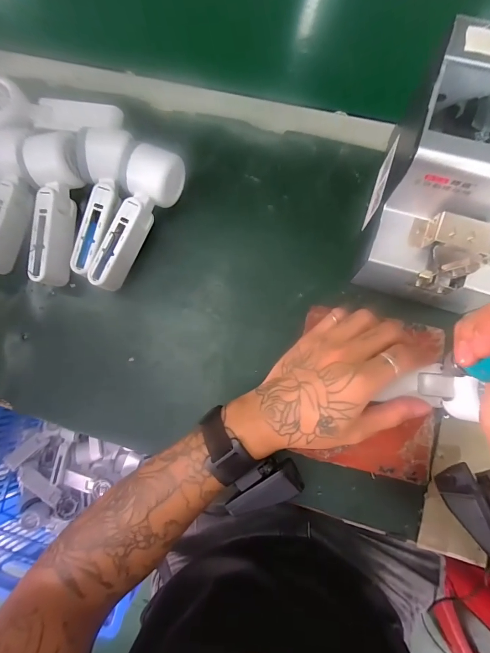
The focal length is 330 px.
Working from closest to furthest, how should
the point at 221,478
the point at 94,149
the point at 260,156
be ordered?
the point at 221,478
the point at 94,149
the point at 260,156

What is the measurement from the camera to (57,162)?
36.3 centimetres

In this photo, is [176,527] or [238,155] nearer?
[176,527]

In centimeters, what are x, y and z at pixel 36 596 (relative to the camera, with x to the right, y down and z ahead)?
(-15.9, 20.6, 25.6)

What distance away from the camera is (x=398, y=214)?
29.7cm

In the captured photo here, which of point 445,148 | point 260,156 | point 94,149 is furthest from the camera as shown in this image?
point 260,156

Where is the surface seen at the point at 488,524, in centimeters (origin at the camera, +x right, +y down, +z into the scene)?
(17.7, 14.3, 24.2)

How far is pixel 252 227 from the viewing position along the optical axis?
1.293ft

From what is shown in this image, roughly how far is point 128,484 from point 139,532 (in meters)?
0.039

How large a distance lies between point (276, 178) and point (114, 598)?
0.446 meters

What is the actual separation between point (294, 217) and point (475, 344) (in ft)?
0.794

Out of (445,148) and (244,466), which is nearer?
(445,148)

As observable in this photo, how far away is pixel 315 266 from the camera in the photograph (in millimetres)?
380

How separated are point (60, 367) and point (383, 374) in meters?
0.329

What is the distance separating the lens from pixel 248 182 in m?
0.398

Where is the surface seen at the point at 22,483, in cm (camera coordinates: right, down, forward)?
(-54.6, 38.5, 82.0)

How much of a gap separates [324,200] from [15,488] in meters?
0.987

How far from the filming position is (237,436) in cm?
27.9

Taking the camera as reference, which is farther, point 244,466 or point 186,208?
point 186,208

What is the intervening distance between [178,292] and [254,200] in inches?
5.60

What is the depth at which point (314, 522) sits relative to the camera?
1.560 ft

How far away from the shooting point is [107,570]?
0.272 metres

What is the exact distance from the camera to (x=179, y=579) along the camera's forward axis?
39.5 cm
